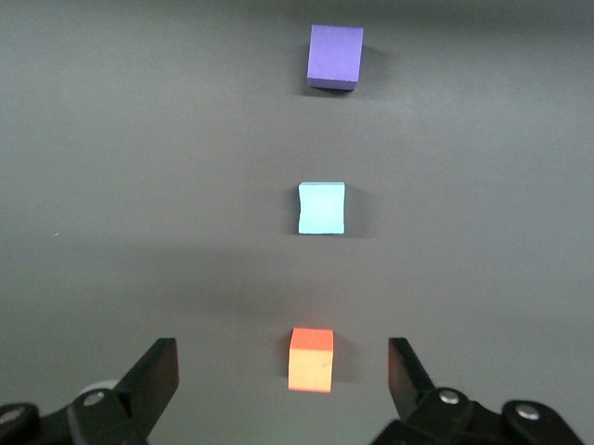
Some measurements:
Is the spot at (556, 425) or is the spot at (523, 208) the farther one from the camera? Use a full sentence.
Checking the spot at (556, 425) against the spot at (523, 208), the farther from the camera turns out to be the spot at (523, 208).
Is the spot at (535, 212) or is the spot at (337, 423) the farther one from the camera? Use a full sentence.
Checking the spot at (535, 212) against the spot at (337, 423), the farther from the camera turns out to be the spot at (337, 423).
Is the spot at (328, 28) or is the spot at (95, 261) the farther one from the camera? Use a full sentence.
Checking the spot at (328, 28) against the spot at (95, 261), the farther from the camera turns out to be the spot at (95, 261).
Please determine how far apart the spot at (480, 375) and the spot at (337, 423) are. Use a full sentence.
Going straight from the spot at (480, 375) to the spot at (337, 423) covers 23.4 cm.
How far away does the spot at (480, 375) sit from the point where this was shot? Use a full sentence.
Relative to the camera, the spot at (480, 375) sits at a depth of 54.1 cm.
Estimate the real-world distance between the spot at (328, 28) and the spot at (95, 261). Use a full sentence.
Measured in 3D, the distance from the spot at (328, 28) to the spot at (95, 261) is 47.6 cm.
